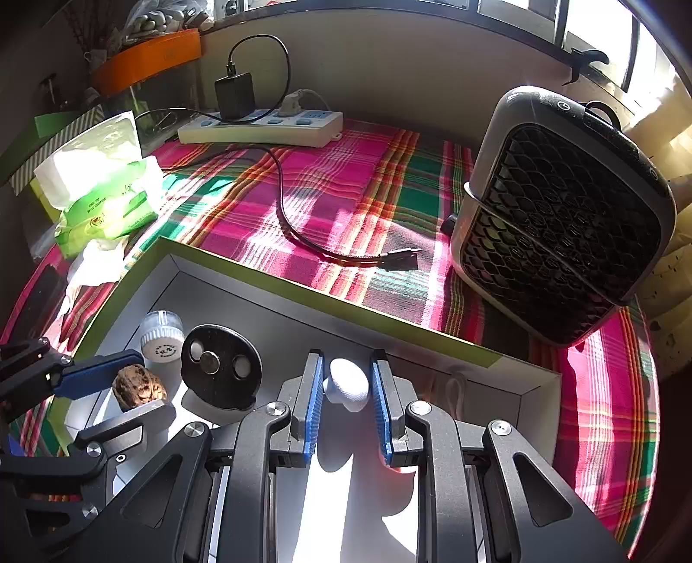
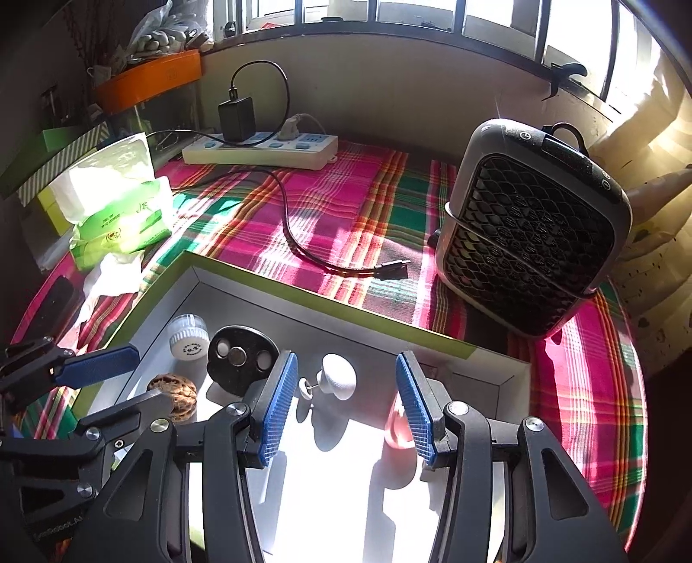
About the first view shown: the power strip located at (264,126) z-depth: 10.8 inches.
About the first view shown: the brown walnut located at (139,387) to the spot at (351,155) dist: 11.1 inches.
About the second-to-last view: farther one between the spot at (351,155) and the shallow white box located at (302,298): The spot at (351,155).
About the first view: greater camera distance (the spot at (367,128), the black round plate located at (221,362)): The spot at (367,128).
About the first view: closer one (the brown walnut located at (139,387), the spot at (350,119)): The brown walnut located at (139,387).
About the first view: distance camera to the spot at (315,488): 3.8 inches.
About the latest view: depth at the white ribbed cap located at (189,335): 5.4 inches.
